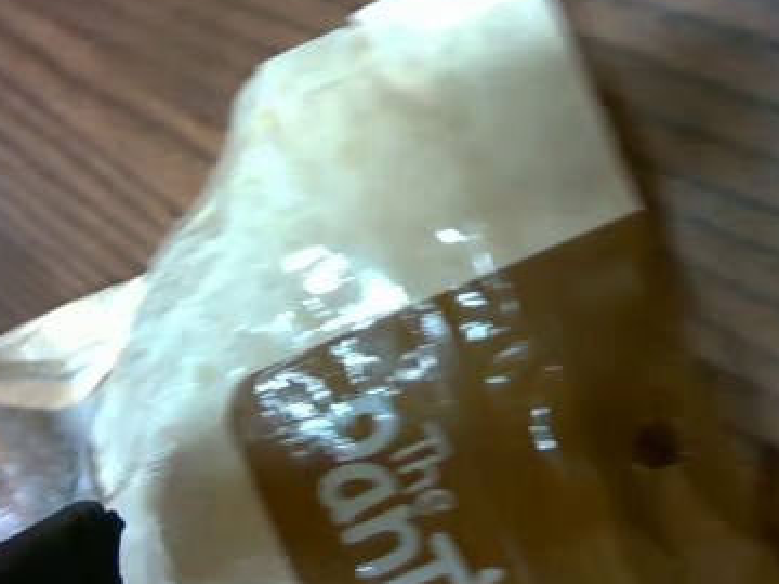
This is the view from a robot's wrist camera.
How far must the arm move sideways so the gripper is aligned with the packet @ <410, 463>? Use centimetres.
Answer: 1.1 cm left.
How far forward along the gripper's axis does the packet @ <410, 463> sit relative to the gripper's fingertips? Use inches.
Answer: 0.5 in.
